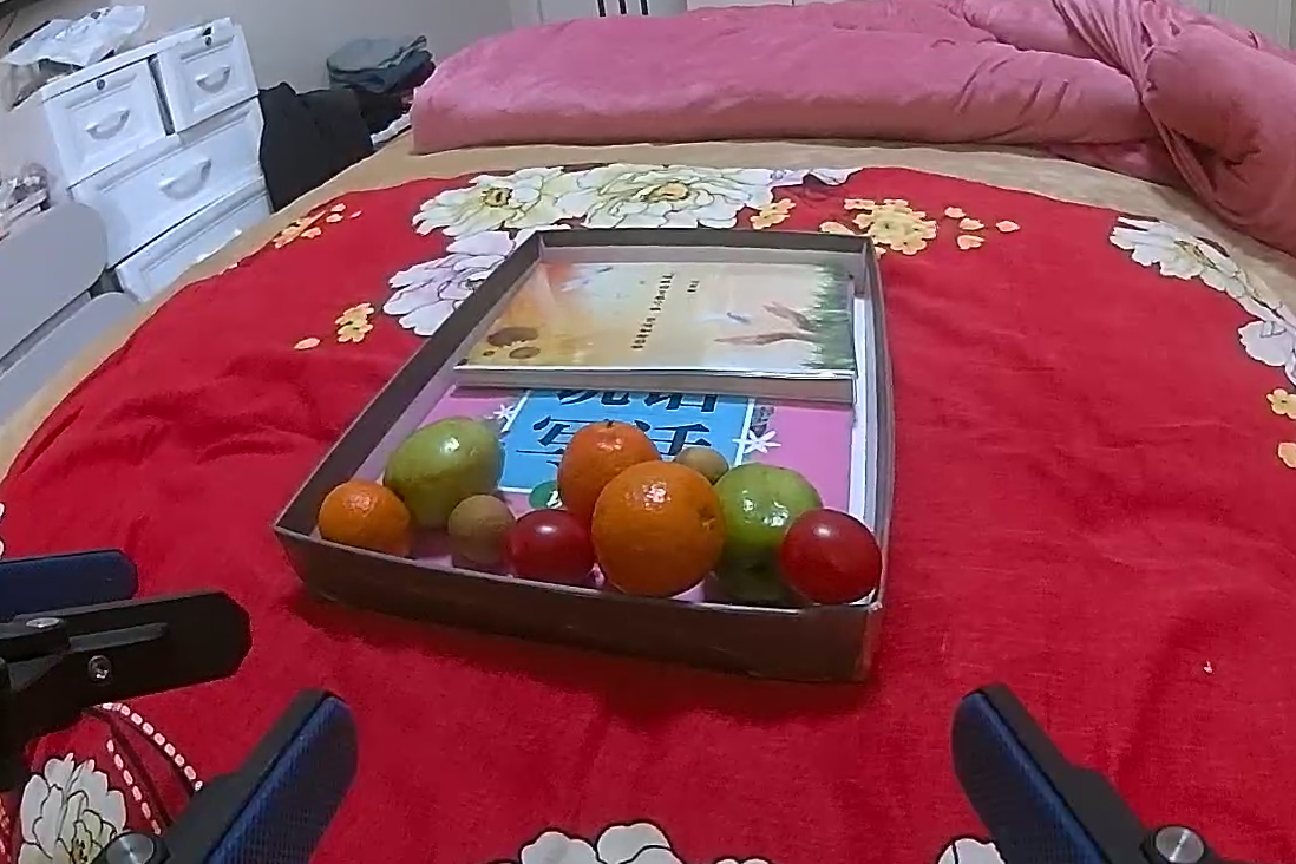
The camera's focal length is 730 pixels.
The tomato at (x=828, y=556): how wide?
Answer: It's about 3.0 cm across.
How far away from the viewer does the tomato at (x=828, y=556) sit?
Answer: 20.2 cm from the camera.
